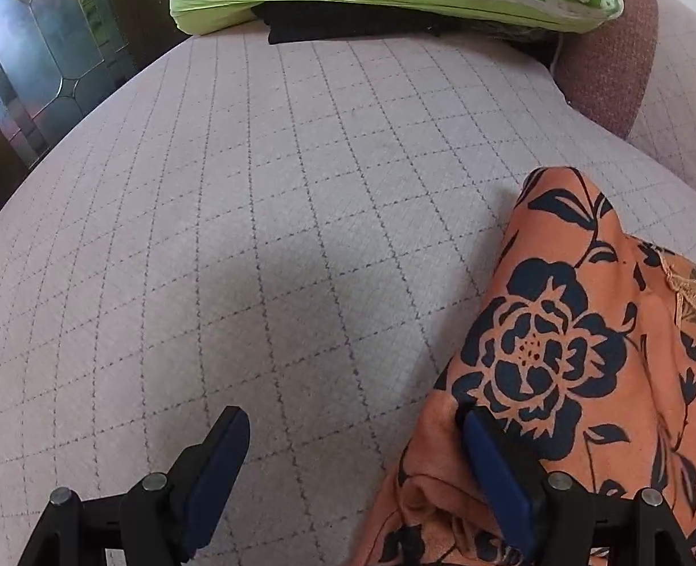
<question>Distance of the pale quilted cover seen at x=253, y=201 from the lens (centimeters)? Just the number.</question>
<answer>20.0</answer>
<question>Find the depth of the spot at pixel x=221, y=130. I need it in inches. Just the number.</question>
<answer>9.7</answer>
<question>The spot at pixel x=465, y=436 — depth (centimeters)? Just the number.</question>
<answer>10.2</answer>
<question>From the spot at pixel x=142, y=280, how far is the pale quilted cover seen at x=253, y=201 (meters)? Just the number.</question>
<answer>0.080</answer>
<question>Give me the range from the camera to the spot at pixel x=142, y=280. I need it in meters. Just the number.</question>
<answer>0.176</answer>
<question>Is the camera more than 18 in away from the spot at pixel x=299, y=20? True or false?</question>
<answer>false</answer>
